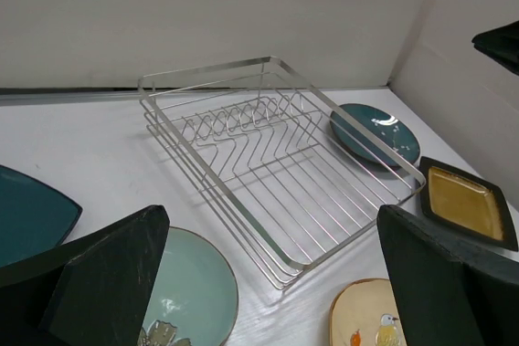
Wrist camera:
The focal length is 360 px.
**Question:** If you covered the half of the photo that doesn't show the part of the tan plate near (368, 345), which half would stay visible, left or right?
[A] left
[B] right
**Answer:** B

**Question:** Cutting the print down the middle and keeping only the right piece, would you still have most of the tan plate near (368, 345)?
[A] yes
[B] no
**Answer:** A

